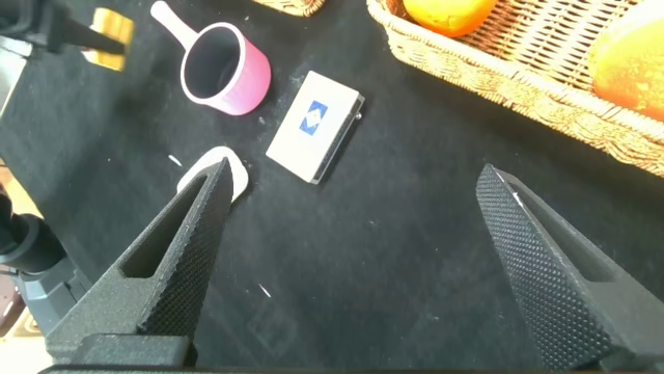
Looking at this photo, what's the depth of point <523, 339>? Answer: 9.8 inches
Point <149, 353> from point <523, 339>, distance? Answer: 10.7 inches
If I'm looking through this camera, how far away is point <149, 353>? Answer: 2.4 inches
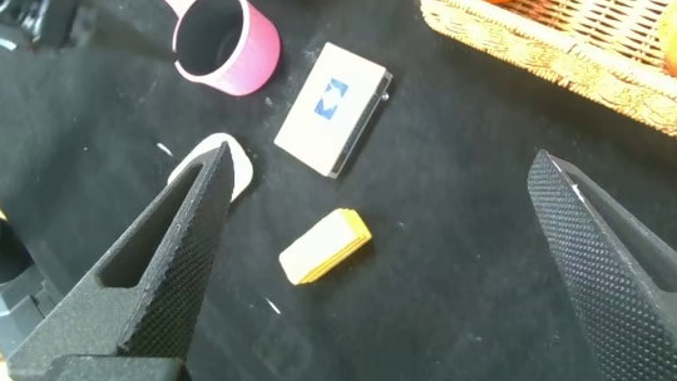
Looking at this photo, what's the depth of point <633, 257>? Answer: 3.3 inches
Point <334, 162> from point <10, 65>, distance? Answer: 22.6 inches
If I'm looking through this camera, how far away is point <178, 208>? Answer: 4.0 inches
